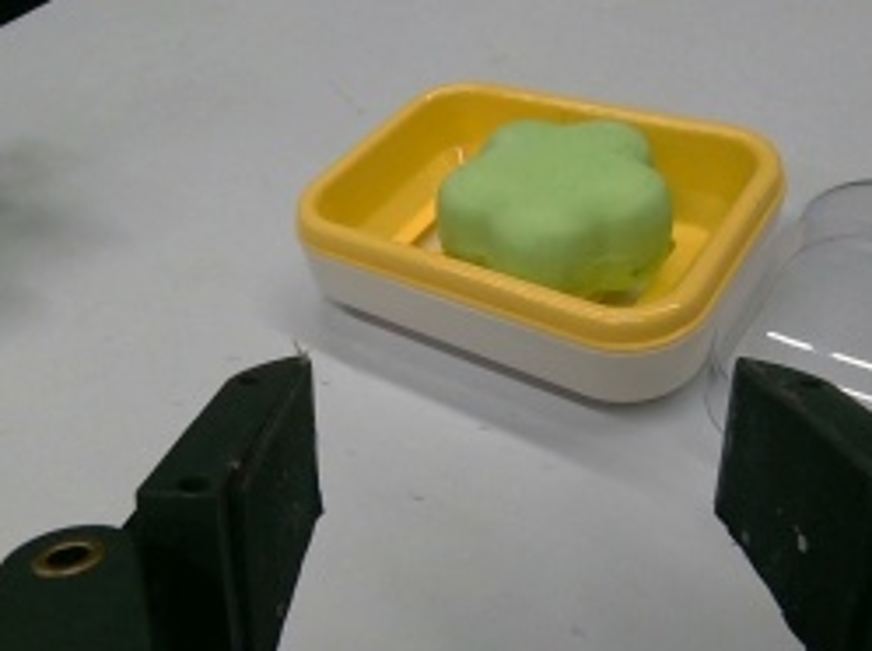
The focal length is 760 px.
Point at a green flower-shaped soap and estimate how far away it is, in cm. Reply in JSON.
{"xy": [555, 204], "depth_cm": 19.7}
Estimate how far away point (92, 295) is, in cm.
28.3
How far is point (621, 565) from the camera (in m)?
0.177
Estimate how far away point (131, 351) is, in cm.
25.8
